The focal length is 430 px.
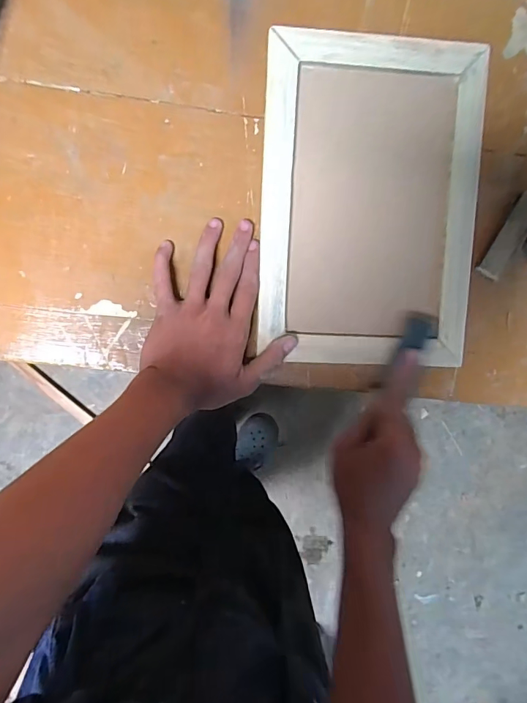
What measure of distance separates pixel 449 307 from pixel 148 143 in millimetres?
321

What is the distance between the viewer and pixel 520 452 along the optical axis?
51.00 inches

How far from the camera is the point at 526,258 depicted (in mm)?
423

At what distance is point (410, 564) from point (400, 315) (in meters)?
1.13

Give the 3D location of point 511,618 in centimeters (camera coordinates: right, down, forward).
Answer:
(76.2, 81.8, 133.0)

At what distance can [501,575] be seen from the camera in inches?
51.93

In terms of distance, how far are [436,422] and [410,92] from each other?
104.2cm

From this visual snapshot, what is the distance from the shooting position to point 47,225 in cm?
39.6

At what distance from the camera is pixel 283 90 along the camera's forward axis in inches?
15.24

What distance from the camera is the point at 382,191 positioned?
1.360ft

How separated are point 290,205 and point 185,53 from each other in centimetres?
16.3

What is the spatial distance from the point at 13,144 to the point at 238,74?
21.2cm

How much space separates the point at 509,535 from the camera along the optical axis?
1309 mm

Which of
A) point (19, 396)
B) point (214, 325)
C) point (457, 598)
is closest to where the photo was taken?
point (214, 325)

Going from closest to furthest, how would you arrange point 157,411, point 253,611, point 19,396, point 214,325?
1. point 157,411
2. point 214,325
3. point 253,611
4. point 19,396

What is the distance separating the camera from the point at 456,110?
1.309 ft

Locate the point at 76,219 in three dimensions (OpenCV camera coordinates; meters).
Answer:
(-0.172, -0.121, 0.398)

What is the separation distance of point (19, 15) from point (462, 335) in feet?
1.61

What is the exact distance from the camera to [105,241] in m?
0.40

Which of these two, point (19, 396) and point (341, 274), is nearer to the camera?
point (341, 274)

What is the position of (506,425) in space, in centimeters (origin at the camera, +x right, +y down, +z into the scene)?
(71.9, 21.7, 128.2)

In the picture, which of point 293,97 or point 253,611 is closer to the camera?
point 293,97
